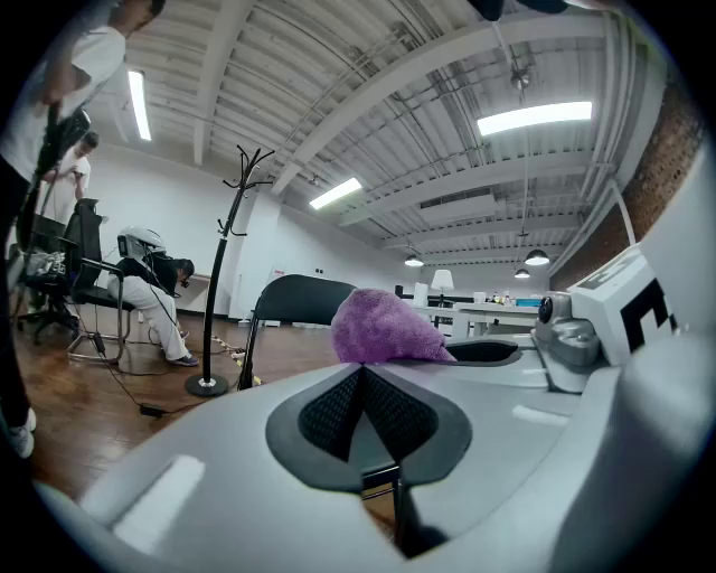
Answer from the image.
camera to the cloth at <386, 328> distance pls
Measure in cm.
12.1cm
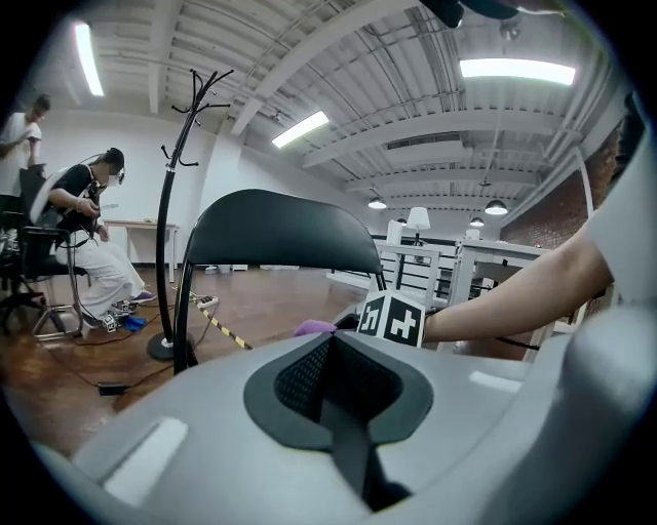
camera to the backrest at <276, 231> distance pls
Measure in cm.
31.5cm
